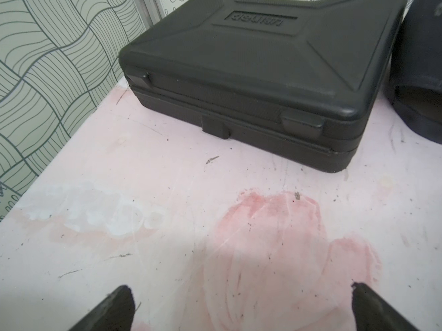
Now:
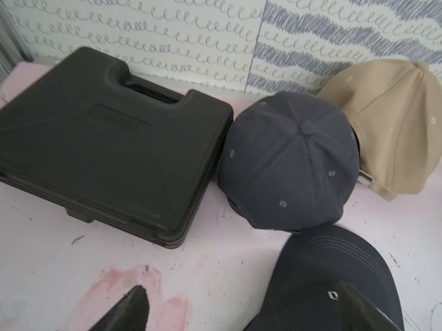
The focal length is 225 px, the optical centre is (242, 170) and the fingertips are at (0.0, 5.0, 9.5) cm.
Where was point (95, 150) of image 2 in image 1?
[237, 42]
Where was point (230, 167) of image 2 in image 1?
[439, 29]
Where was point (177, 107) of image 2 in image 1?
out of view
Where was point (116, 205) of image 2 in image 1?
[267, 86]
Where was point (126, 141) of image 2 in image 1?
[271, 32]
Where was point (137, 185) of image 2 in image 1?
[292, 66]
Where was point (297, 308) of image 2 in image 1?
out of view
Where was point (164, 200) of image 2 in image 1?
[332, 77]
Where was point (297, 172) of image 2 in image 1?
out of view
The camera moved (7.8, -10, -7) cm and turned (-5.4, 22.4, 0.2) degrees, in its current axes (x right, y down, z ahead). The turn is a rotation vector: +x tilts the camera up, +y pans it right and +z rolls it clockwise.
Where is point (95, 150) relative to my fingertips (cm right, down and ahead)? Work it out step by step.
Same point in image 1: (237, 42)
Lens distortion: small
Corrected for the turn = (237, 42) rotated by (5.4, -22.4, -0.2) degrees = (139, -2)
Shift in y = -2 - 150 = -152 px
Pixels from centre = -2 - 170 = -172 px
Depth = (focal length * move down - pixels from centre * move ahead) / shift = (225 * (-10) - (-172) * (-7)) / (-152) = (-2250 - 1204) / (-152) = -3454 / (-152) = 22.7 cm
Right of the camera = (x - centre x) * depth / focal length = (95 - 242) * 22.7 / 225 = -14.8 cm
Down from the camera = (y - centre y) * depth / focal length = (150 - 170) * 22.7 / 225 = -2.0 cm
From the fingertips = (right, down, depth) - fingertips = (-14.8, -2.0, 22.7) - (0.0, 5.0, 9.5) = (-14.8, -7.0, 13.2) cm
Between the fingers? no
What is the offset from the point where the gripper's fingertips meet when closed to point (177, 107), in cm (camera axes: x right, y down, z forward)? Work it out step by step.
Same point in image 1: out of view, so can't triangulate
Depth ~ 28.6 cm
Right of the camera ~ -8.2 cm
Down from the camera ~ -7.5 cm
From the fingertips = (right, down, depth) - fingertips = (-8.2, -7.5, 28.6) - (0.0, 5.0, 9.5) = (-8.2, -12.5, 19.1) cm
Between the fingers? no
